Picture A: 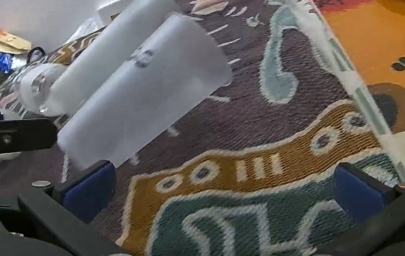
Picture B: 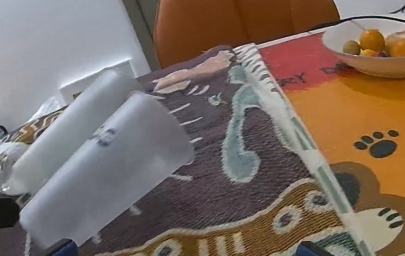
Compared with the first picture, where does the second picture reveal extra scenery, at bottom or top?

top

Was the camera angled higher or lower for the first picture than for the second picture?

lower

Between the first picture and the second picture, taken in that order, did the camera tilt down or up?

up

